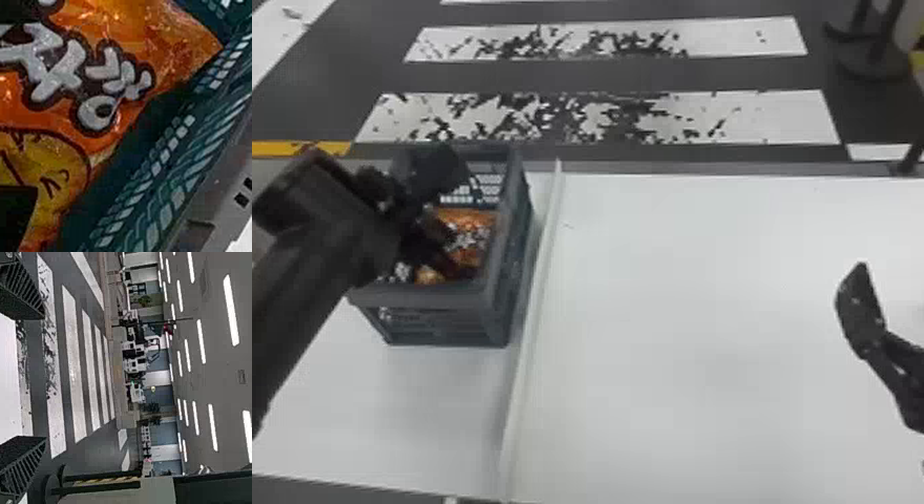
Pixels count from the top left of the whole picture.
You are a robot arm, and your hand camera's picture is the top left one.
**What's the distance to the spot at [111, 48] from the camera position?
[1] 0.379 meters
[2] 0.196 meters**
[2]

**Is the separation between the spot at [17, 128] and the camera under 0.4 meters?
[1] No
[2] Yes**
[2]

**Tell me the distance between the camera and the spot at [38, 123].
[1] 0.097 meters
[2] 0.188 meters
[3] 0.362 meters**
[2]

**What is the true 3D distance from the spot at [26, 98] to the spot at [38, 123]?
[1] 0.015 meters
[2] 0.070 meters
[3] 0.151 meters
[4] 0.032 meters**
[1]

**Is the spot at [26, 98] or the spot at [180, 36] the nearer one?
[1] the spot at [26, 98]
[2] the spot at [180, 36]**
[1]

